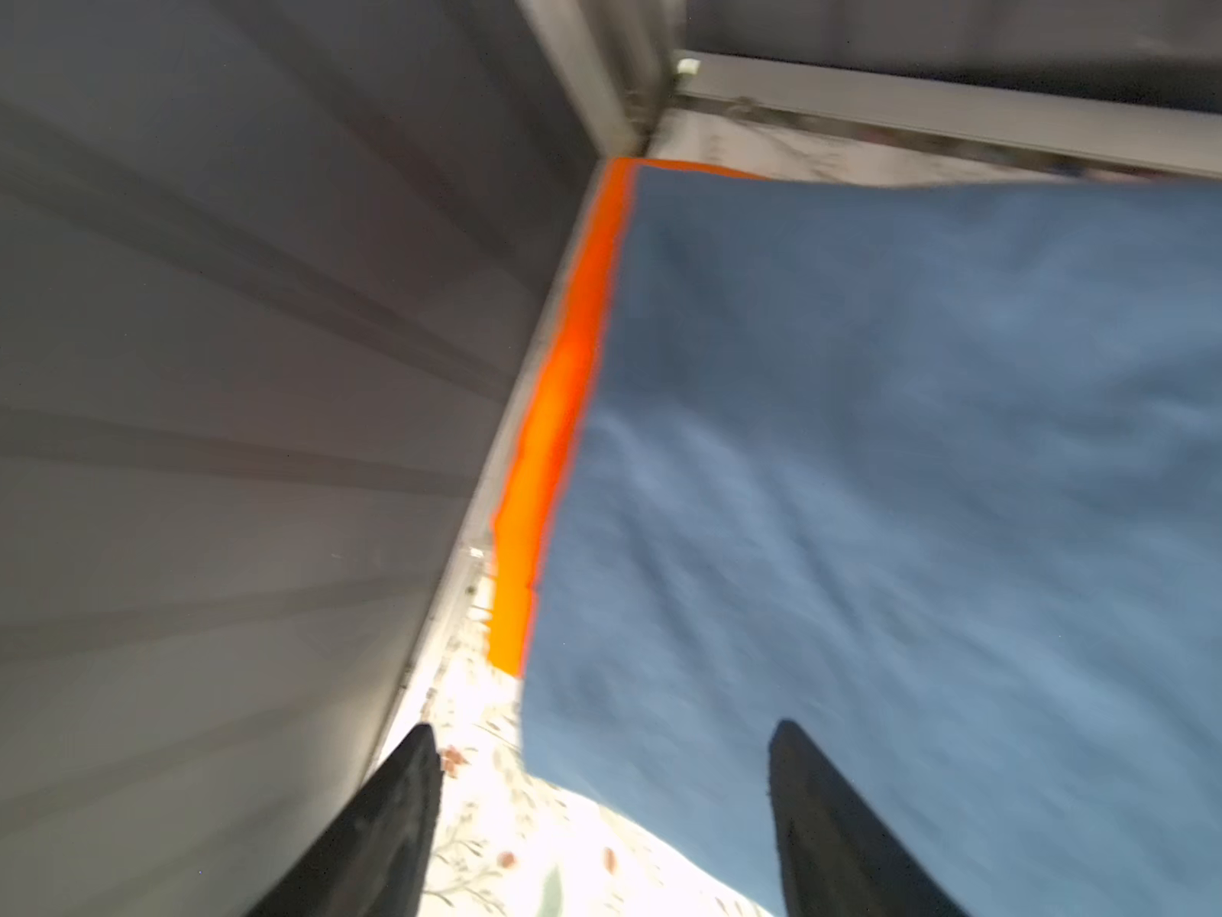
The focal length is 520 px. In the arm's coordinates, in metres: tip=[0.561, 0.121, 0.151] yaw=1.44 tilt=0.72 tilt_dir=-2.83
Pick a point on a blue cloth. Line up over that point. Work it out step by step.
Blue cloth: pixel (944, 513)
Going straight down, the gripper lands at: (681, 667)
Error right in the picture ≈ 0.078 m
Error up in the picture ≈ 0.044 m
Picture right, in the arm's axes = (cos(yaw), sin(yaw)) = (cos(1.44), sin(1.44)) = (0.130, 0.991)
Picture up, in the arm's axes = (-sin(yaw), cos(yaw)) = (-0.991, 0.130)
Move = error right × picture right + error up × picture up = 0.078 × (0.130, 0.991) + 0.044 × (-0.991, 0.130) = (-0.033, 0.083) m
New position = tip + move = (0.561, 0.121) + (-0.033, 0.083) = (0.528, 0.204) m
Distance to move = √((-0.033)² + 0.083²) = 0.089 m
Lined up to begin with (within 0.02 m)? 0.089 ≥ 0.02, so no
